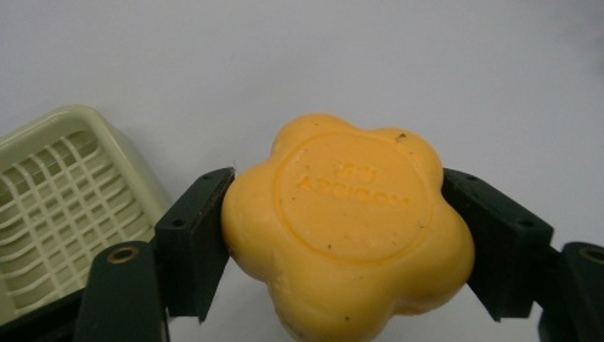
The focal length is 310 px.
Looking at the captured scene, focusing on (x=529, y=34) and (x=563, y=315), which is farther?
(x=529, y=34)

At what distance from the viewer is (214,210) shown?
7.7cm

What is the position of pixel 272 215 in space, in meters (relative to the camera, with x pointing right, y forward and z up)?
(-0.007, 0.070, -0.010)

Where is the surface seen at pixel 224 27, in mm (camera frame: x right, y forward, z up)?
(-61, 240, 112)

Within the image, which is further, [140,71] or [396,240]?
[140,71]

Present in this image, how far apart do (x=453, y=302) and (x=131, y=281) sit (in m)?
0.15

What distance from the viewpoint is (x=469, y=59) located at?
0.22 meters

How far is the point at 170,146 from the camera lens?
19.7cm

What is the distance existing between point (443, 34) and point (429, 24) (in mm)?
14

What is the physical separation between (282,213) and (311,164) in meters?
0.01

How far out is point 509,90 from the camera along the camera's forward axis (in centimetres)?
21.2

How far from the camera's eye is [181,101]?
0.693 ft

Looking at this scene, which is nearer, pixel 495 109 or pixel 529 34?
pixel 495 109

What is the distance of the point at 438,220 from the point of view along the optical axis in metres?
0.07

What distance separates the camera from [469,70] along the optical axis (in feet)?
0.72

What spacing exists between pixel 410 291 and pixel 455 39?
227 mm

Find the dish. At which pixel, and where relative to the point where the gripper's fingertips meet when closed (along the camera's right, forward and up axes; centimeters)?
[60,207], offset (-14.0, 5.2, -1.2)

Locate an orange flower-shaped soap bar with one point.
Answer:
(346, 221)

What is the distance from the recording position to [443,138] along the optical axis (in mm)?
197
